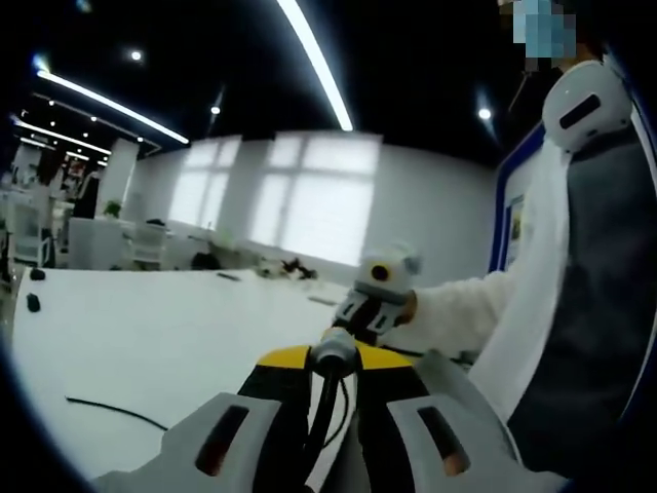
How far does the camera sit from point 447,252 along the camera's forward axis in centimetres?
233.8

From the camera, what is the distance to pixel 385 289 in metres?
0.282

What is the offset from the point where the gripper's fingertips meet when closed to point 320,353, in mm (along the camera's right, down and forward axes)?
(-9, -8, -18)

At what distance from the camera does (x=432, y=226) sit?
239.6cm

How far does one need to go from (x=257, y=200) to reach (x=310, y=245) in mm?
1072

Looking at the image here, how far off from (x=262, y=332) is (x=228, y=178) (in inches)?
124.84

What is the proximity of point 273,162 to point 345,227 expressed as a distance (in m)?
1.470

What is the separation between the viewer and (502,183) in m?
2.020

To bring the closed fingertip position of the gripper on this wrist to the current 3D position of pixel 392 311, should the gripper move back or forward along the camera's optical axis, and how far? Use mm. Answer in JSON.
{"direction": "forward", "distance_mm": 159}

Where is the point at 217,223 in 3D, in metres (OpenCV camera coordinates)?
(-1.835, -0.409, 3.136)

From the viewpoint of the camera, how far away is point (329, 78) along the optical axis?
4.989 ft

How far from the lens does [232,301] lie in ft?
3.128

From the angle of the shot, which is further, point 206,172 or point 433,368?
point 206,172

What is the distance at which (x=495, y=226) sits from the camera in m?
2.099

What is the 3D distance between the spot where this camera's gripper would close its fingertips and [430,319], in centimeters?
27.2

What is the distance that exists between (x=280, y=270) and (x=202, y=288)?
2.963ft

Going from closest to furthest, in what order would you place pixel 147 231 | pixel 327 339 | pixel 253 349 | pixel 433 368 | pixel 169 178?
pixel 327 339
pixel 433 368
pixel 253 349
pixel 147 231
pixel 169 178

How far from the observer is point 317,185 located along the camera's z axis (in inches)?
109.16

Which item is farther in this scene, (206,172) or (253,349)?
(206,172)

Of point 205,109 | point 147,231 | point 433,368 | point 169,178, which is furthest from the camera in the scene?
point 169,178

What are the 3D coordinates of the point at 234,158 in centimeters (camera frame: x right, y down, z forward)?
(-161.8, -150.5, 315.5)

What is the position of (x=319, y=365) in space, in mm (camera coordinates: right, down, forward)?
(-6, 56, 95)

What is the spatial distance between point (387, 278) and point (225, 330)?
2.035ft

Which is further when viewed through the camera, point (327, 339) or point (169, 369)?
point (169, 369)

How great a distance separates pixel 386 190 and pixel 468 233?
1163mm

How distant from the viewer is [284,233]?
284.4 centimetres

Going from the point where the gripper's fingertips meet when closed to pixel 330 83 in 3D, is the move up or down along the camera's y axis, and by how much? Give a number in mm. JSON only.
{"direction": "up", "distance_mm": 1587}
